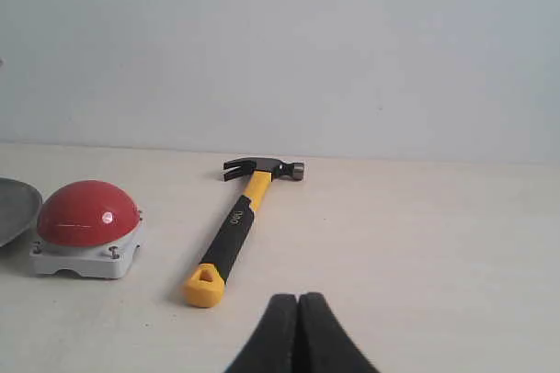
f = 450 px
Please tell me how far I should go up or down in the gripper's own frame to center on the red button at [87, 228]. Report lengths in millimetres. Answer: 82mm down
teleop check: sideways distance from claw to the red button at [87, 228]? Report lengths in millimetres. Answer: 170mm left
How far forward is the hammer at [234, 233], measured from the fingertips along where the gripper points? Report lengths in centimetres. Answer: About 30.4cm
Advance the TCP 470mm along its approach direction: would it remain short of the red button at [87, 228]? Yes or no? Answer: No
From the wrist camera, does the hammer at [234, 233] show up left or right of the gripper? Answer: Left
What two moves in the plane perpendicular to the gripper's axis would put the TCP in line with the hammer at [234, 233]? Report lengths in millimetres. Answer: 55mm left, 113mm down
